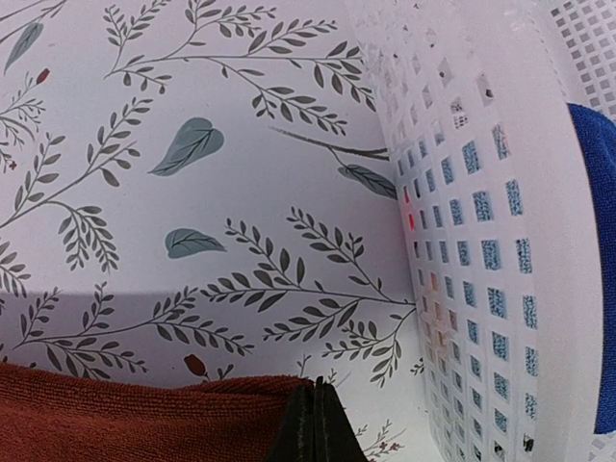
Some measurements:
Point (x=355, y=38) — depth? Seen from the camera, point (x=355, y=38) lies at a depth of 14.6 centimeters.
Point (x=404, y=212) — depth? Seen from the camera, point (x=404, y=212) lies at a depth of 13.0 centimeters.
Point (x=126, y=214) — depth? Seen from the camera, point (x=126, y=214) lies at a depth of 11.5 centimeters.
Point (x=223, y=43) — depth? Seen from the camera, point (x=223, y=43) lies at a depth of 13.0 centimeters.
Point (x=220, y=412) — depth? Seen from the camera, point (x=220, y=412) lies at a depth of 10.3 centimeters.
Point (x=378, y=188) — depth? Seen from the camera, point (x=378, y=188) lies at a depth of 14.1 centimeters.
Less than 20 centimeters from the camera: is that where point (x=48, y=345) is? Yes.
